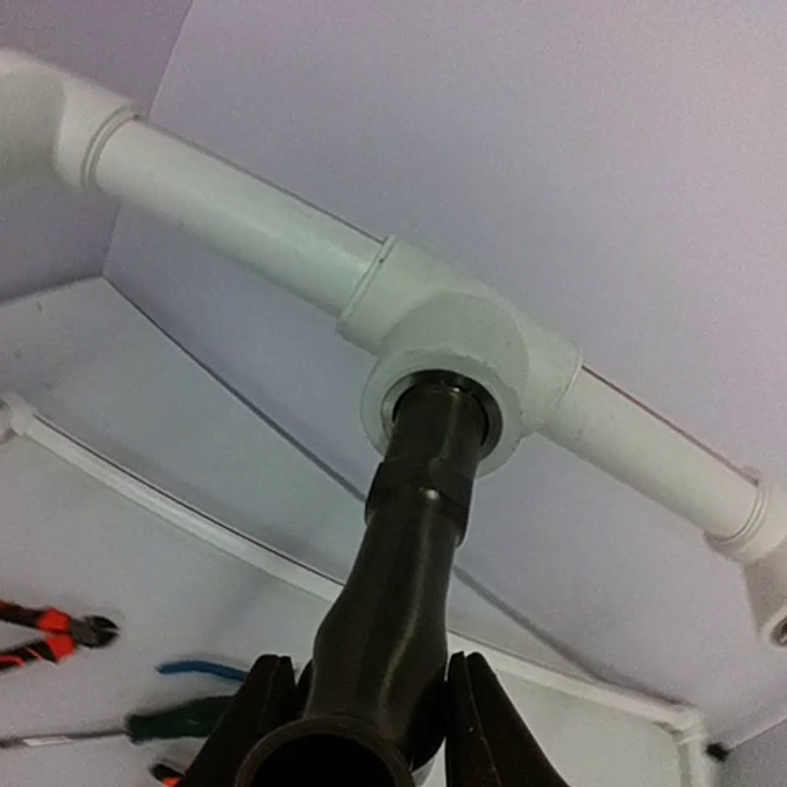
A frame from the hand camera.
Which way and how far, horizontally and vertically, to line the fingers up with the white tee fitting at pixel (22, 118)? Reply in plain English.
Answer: Go 3.7 inches left and 4.0 inches up.
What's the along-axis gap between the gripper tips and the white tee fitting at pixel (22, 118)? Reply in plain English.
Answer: The white tee fitting at pixel (22, 118) is 3.1 inches ahead.
